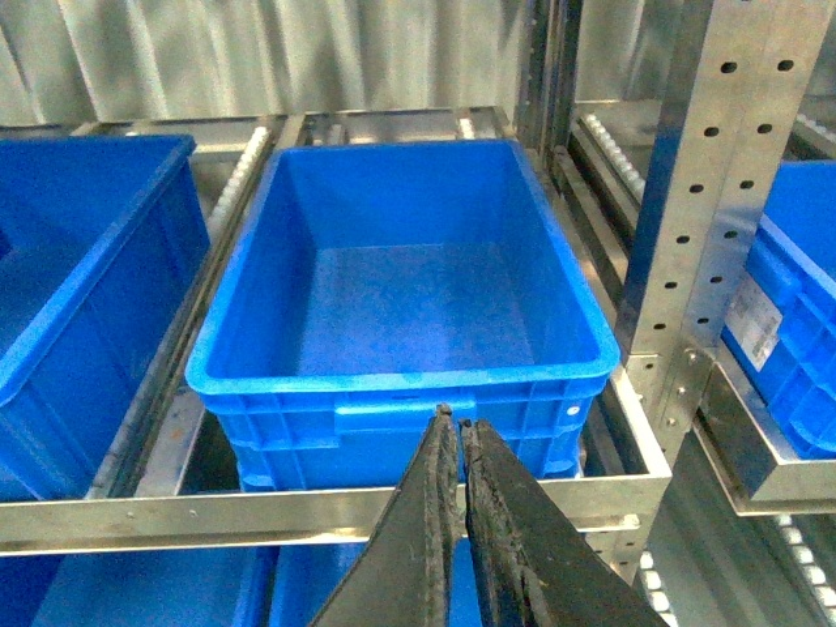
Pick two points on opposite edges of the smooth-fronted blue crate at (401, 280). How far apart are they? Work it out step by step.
True size ≈ 31.8 cm
Edge pixels: (205, 323), (596, 305)
Size in the image = √((596 - 205)² + (323 - 305)²) = 391 px
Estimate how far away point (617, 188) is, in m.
0.879
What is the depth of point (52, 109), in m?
1.215
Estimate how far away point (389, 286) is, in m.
0.728
